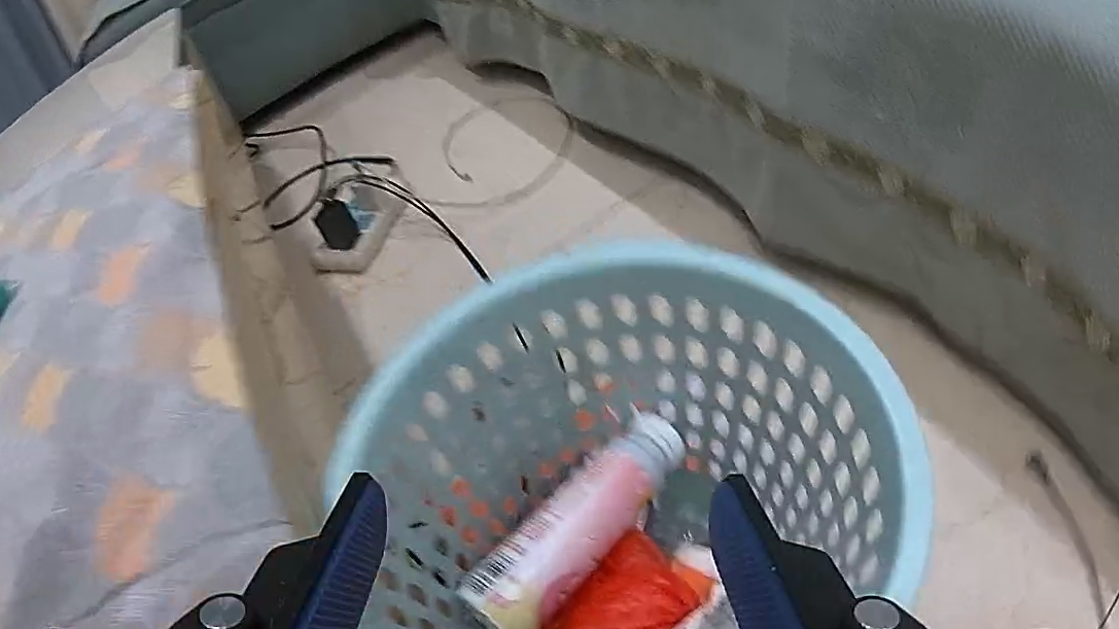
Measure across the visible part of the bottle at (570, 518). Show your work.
True size ~ 4.9 cm
Edge pixels: (549, 498), (607, 552)
Apparent size = sqrt((607 - 549)**2 + (552 - 498)**2) = 79 px
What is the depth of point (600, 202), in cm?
88.6
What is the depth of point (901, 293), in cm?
60.5
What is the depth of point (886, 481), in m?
0.25
